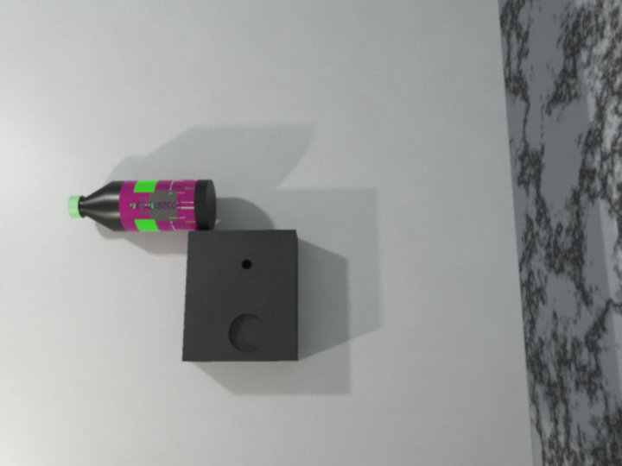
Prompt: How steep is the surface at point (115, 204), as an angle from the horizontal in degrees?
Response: About 12°

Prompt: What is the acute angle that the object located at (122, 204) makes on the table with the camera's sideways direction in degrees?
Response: About 0°

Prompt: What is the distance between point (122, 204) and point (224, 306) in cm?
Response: About 18 cm

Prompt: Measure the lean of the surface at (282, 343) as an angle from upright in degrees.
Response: About 90°

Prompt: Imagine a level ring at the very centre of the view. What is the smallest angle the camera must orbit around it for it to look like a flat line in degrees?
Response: About 76°

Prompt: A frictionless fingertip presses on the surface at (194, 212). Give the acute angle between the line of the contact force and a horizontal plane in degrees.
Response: About 56°

